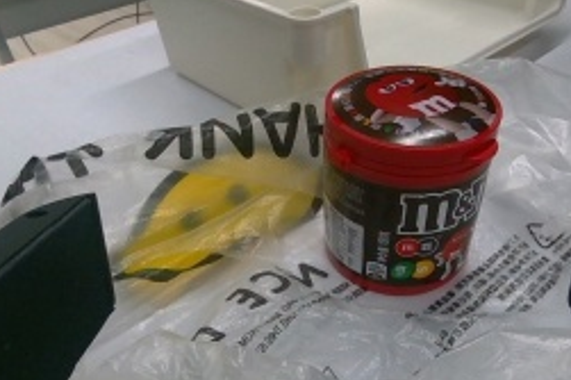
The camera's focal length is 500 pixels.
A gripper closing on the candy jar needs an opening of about 5.9 cm.
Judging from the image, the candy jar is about 9.2 cm long.
